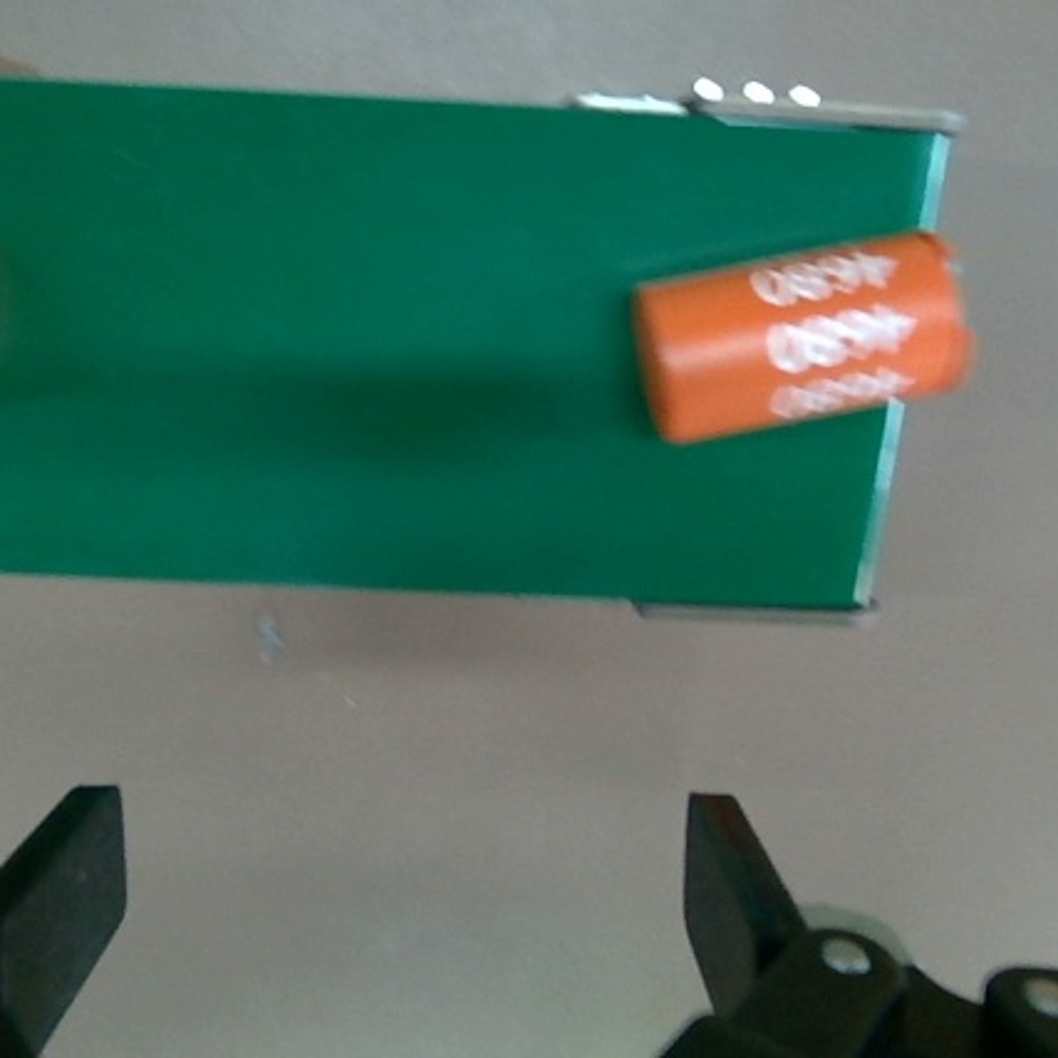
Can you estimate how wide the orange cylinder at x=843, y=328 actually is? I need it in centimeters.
4.6 centimeters
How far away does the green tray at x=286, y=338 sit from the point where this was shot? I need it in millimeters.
284 millimeters
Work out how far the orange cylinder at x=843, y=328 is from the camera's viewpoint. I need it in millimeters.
265 millimeters
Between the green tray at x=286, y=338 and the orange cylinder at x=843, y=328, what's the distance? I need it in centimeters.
15.9 centimeters
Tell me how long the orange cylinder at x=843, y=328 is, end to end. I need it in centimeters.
9.0 centimeters
